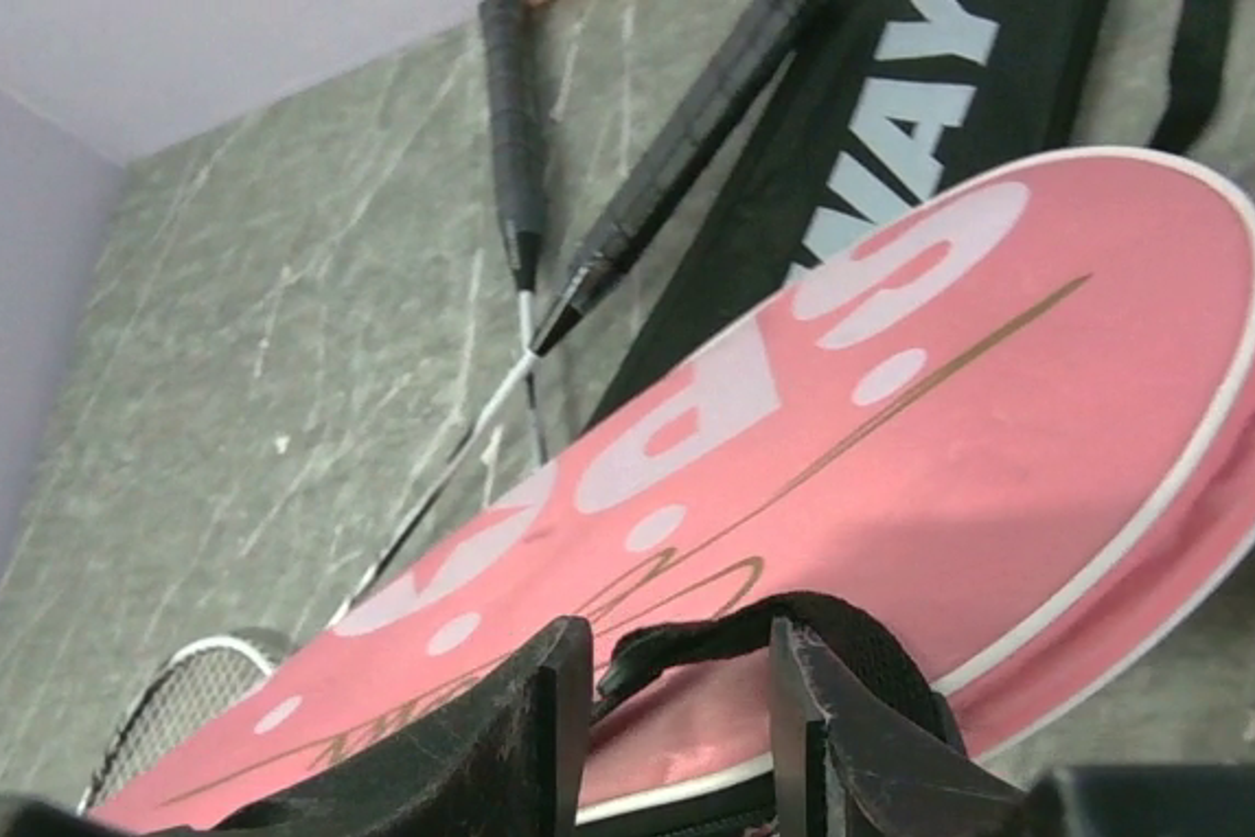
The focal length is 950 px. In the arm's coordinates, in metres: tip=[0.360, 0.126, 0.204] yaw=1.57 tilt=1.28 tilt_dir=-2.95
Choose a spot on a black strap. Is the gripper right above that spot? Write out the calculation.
Black strap: pixel (671, 645)
Spot straight below the gripper: (735, 659)
Offset right in the image ~ -0.011 m
Offset up in the image ~ 0.003 m
Image right, in the arm's axes = (cos(yaw), sin(yaw)) = (cos(1.57), sin(1.57)) = (0.001, 1.000)
Image up, in the arm's axes = (-sin(yaw), cos(yaw)) = (-1.000, 0.001)
Move = offset right * image right + offset up * image up = -0.011 * (0.001, 1.000) + 0.003 * (-1.000, 0.001) = (-0.003, -0.011) m
Goal = tip + move = (0.360, 0.126) + (-0.003, -0.011) = (0.357, 0.115) m
Length of the move = sqrt((-0.003)**2 + (-0.011)**2) = 0.011 m
Lined up (within 0.02 m)? 0.011 < 0.02, so yes
